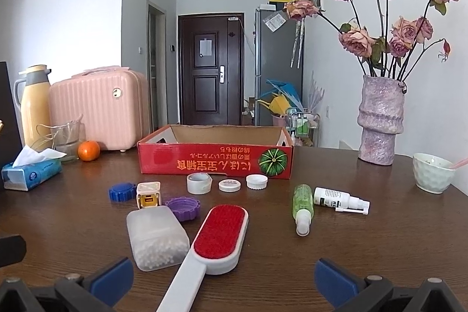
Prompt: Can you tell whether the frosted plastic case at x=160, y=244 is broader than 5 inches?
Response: no

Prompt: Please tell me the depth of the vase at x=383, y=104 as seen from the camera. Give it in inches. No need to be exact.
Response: 24 inches

